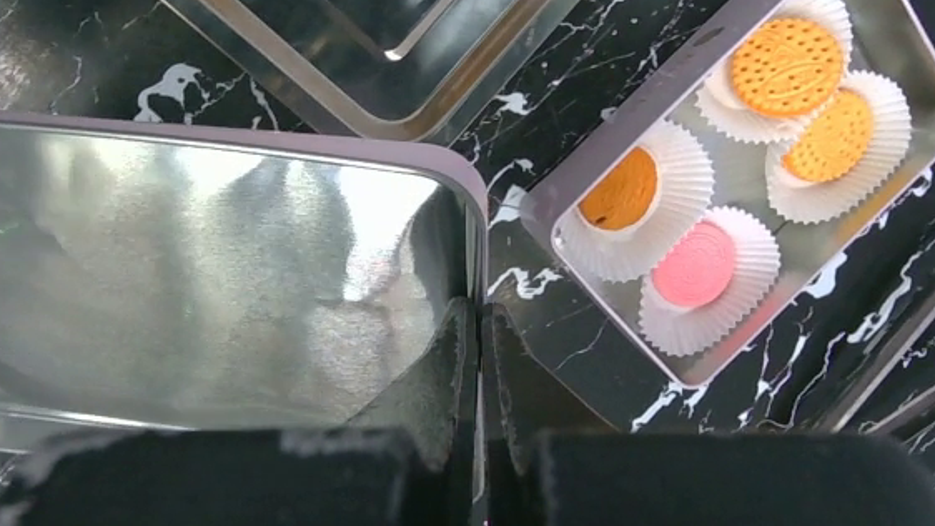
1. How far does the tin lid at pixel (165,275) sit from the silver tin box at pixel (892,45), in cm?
Straight line: 32.9 cm.
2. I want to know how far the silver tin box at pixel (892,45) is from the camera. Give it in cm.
Looks like 31.1 cm.
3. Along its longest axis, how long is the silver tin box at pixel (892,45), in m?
0.192 m or so.
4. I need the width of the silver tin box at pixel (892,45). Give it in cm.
I'd put it at 12.4 cm.
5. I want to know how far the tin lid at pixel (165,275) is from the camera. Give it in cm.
Roughly 15.0 cm from the viewpoint.
